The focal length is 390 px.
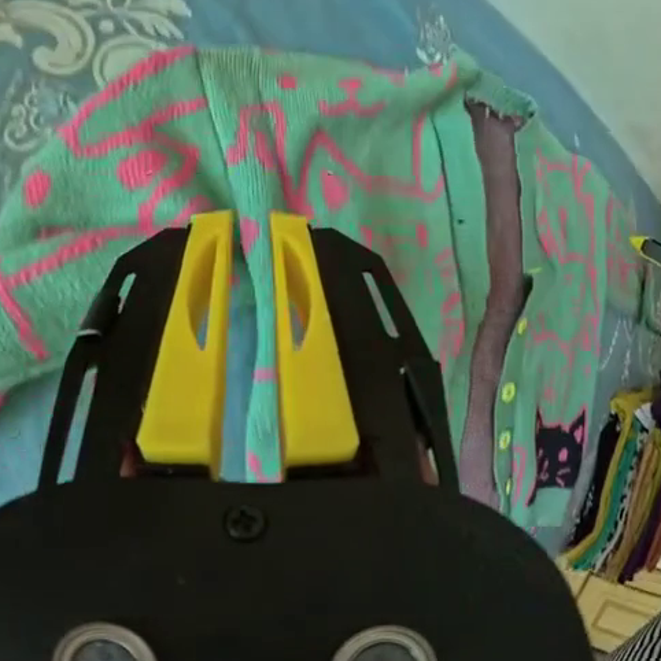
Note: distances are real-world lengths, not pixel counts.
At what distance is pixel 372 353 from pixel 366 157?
10.30 inches

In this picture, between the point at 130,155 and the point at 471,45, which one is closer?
the point at 130,155

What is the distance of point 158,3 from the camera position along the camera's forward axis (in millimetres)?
205

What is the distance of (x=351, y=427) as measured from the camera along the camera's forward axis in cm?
7.5

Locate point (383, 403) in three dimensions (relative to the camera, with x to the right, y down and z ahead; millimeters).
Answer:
(11, 15, 79)

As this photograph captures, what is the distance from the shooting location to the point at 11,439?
0.645 ft

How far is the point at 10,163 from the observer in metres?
0.176

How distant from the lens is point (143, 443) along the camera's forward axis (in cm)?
6.5

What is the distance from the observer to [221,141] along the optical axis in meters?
0.222

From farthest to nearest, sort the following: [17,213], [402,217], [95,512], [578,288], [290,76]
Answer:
[578,288] → [402,217] → [290,76] → [17,213] → [95,512]

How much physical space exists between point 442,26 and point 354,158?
10.50 inches

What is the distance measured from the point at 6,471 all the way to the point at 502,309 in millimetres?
499

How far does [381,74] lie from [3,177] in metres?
0.309

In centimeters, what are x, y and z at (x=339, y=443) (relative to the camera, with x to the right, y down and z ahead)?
(0.2, 2.1, 7.2)

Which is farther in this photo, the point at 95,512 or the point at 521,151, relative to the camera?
the point at 521,151

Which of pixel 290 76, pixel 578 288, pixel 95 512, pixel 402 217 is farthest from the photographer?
pixel 578 288

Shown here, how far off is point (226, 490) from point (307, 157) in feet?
0.837

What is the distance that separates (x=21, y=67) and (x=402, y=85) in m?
0.309

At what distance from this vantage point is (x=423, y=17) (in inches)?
13.90

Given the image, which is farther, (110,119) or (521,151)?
(521,151)

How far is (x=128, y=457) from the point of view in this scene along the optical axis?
6.3cm

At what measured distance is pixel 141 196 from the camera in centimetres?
20.1

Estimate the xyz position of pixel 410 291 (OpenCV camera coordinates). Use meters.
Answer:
(0.072, -0.033, 0.349)
